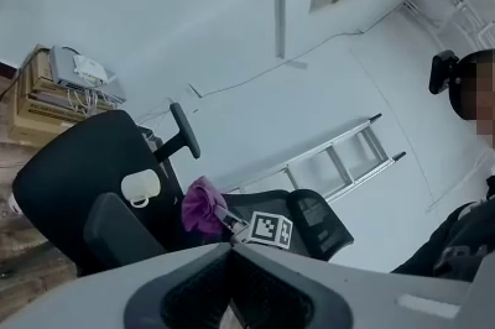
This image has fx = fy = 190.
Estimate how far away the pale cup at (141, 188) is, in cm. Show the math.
Actual span ≈ 9.7 cm
Edges: (136, 173), (147, 205)
Apparent span = √((147 − 136)² + (205 − 173)²) = 34 px
Depth = focal length × actual span / apparent span = 190 × 9.7 / 34 = 54.2 cm
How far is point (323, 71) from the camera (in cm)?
144.5
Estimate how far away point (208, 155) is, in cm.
159.2
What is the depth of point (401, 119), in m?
1.271
